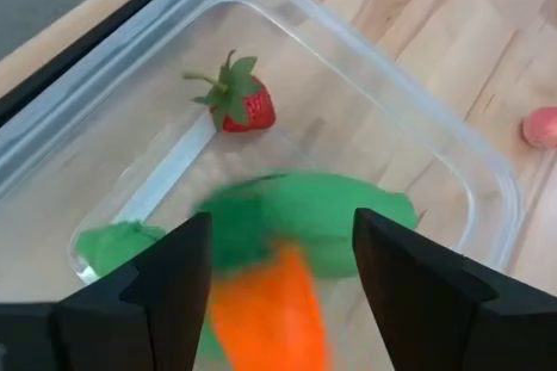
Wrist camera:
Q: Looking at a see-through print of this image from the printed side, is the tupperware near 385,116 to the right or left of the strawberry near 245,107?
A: right
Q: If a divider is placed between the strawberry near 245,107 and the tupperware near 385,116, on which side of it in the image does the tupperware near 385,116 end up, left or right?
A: right
